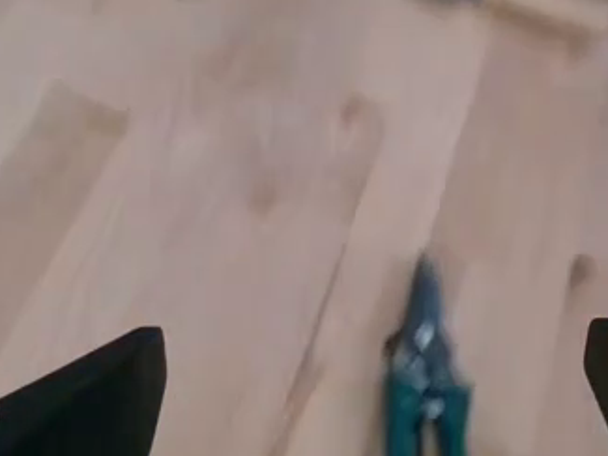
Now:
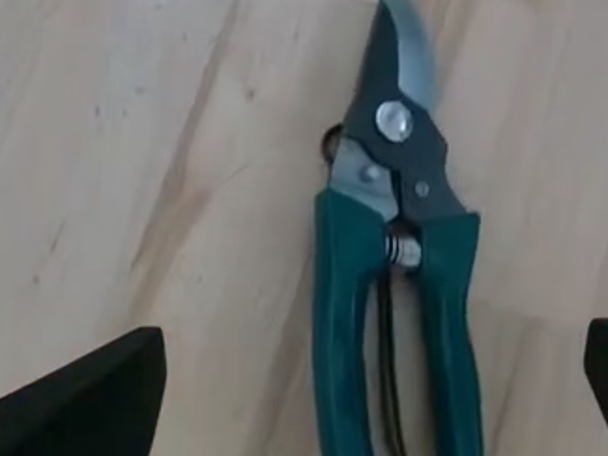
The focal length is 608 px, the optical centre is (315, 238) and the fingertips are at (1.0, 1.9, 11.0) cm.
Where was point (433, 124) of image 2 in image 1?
[445, 337]
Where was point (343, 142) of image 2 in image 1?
[401, 343]
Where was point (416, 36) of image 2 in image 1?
[436, 287]
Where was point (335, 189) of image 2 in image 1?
[394, 371]
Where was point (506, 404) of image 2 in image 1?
out of view
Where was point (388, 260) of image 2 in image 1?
[423, 414]
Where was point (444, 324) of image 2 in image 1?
[455, 451]
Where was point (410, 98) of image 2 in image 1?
[434, 323]
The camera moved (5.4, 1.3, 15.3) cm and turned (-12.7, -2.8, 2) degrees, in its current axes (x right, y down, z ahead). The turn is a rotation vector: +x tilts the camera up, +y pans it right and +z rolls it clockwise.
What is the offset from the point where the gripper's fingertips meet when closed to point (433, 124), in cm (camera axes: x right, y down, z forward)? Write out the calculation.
Same point in image 1: (445, 337)
Lens distortion: small
With the camera's turn undone = (445, 337) rotated by (12.7, 2.8, -2) degrees = (476, 197)
Parallax in y = 197 - 124 = 73 px
Pixels from centre = 197 - 238 = -41 px
Depth = (focal length * move down - pixels from centre * move ahead) / parallax = (608 * 1.3 - (-41) * 15.3) / 73 = (790.4 - (-627.3)) / 73 = 1417.7 / 73 = 19.4 cm
Right of the camera = (x - centre x) * depth / focal length = (433 - 315) * 19.4 / 608 = 3.8 cm
Down from the camera = (y - centre y) * depth / focal length = (124 - 238) * 19.4 / 608 = -3.6 cm
Offset = (right, down, depth) - fingertips = (3.8, -3.6, 19.4) - (1.0, 1.9, 11.0) = (2.8, -5.5, 8.4) cm
Between the fingers? no
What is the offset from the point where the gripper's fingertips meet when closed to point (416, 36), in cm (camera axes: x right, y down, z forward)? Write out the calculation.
Same point in image 1: (436, 287)
Lens distortion: small
With the camera's turn undone = (436, 287) rotated by (12.7, 2.8, -2) degrees = (468, 146)
Parallax in y = 146 - 36 = 110 px
Pixels from centre = 146 - 238 = -92 px
Depth = (focal length * move down - pixels from centre * move ahead) / parallax = (608 * 1.3 - (-92) * 15.3) / 110 = (790.4 - (-1407.6)) / 110 = 2198 / 110 = 20.0 cm
Right of the camera = (x - centre x) * depth / focal length = (416 - 315) * 20.0 / 608 = 3.3 cm
Down from the camera = (y - centre y) * depth / focal length = (36 - 238) * 20.0 / 608 = -6.6 cm
Offset = (right, down, depth) - fingertips = (3.3, -6.6, 20.0) - (1.0, 1.9, 11.0) = (2.3, -8.5, 9.0) cm
Between the fingers? no
